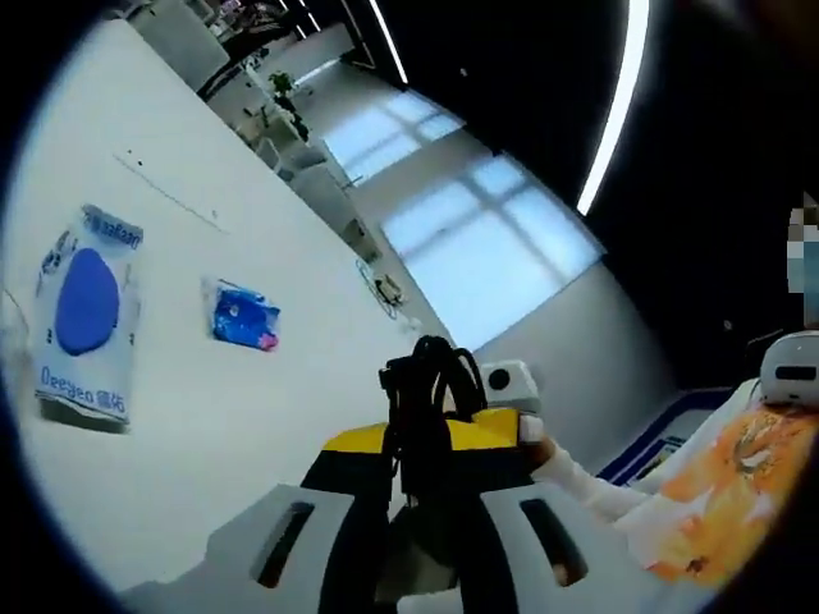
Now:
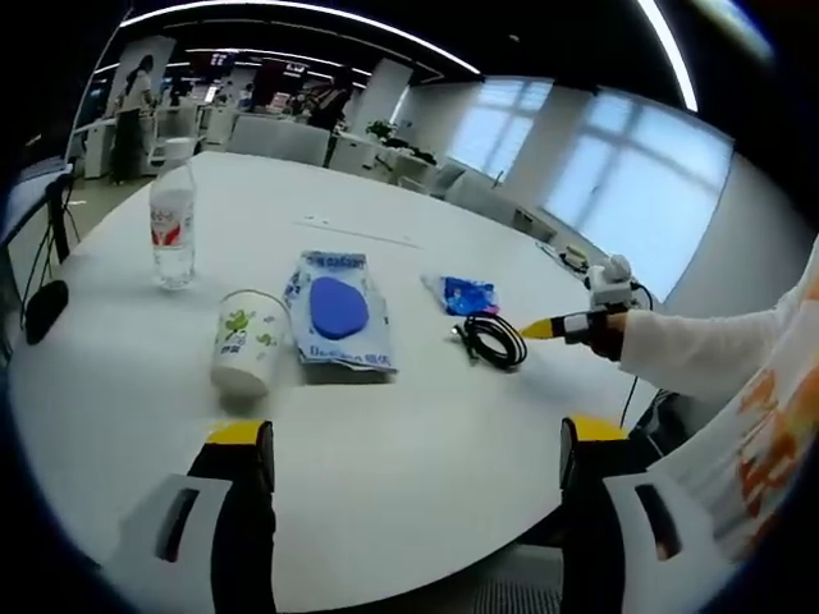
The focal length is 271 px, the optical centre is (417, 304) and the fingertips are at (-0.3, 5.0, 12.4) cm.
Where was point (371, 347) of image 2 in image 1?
[108, 378]
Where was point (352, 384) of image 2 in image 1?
[86, 429]
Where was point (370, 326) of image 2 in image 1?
[113, 343]
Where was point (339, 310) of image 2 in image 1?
[87, 307]
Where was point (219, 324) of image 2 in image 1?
out of view
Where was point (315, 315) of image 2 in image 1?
[61, 308]
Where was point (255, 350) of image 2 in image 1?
out of view
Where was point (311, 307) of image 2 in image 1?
[61, 294]
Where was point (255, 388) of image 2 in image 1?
out of view
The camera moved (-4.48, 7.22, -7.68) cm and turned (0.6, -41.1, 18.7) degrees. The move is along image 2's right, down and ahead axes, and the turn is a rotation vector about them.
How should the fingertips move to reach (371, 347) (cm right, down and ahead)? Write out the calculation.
Match in image 1: (108, 378)
Lens distortion: too large to triangulate
Depth by eye ≈ 30.3 cm
Right of the camera = (x - centre x) · depth / focal length = (371 - 417) · 30.3 / 271 = -5.1 cm
Down from the camera = (y - centre y) · depth / focal length = (347 - 304) · 30.3 / 271 = 4.8 cm
Offset = (right, down, depth) - fingertips = (-5.1, 4.8, 30.3) - (-0.3, 5.0, 12.4) = (-4.8, -0.2, 17.9) cm
Would closing now pinch that exact spot? no
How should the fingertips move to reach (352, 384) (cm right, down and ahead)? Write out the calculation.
Match in image 1: (86, 429)
Lens distortion: too large to triangulate
Depth by eye ≈ 26.0 cm
Right of the camera ≈ -6.5 cm
Down from the camera ≈ 8.0 cm
Offset = (right, down, depth) - fingertips = (-6.5, 8.0, 26.0) - (-0.3, 5.0, 12.4) = (-6.2, 3.0, 13.6) cm
Would closing now pinch that exact spot? no
